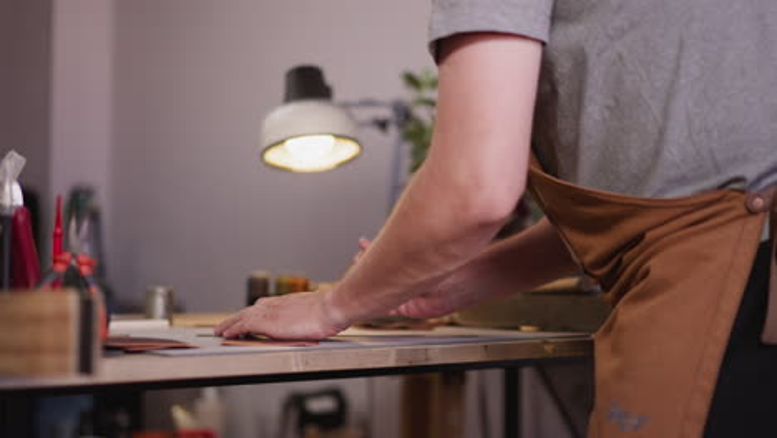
The estimated depth of the desk lamp from the camera is 2.17 m.
In camera coordinates, the spot at pixel (752, 198) has a depth of 1.46 m.
The real-world distance between the desk lamp at (307, 126) and the spot at pixel (752, 198) is approximately 0.91 m.
The distance from the camera to the spot at pixel (721, 4) is 1.48 m.
The spot at pixel (359, 367) is at a depth of 1.58 m.
The picture puts the spot at pixel (606, 171) at a depth of 1.54 m.
